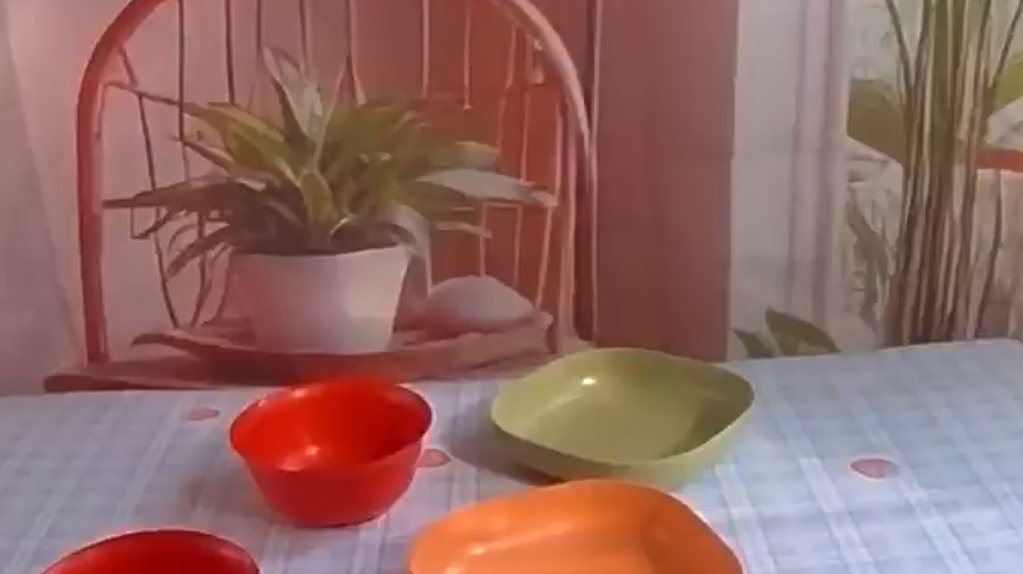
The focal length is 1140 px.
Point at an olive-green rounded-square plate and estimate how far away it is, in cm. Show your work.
Position in the image: (613, 410)
Endpoints: (493, 403), (741, 426)
Apparent span = √((741 − 493)² + (426 − 403)²) = 249 px
Actual span ≈ 15.9 cm
Distance = focal length × actual span ÷ apparent span = 1140 × 15.9 ÷ 249 = 72.8 cm
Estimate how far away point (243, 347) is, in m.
0.919
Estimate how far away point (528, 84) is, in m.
0.870
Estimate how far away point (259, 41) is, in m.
0.822
